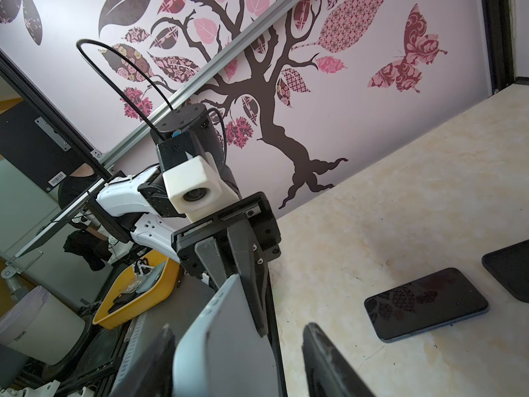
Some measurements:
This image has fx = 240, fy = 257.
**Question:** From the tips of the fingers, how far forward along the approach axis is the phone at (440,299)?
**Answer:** 0.188 m

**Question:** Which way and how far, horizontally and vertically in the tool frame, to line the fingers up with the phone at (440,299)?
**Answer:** right 0.302 m / down 0.192 m

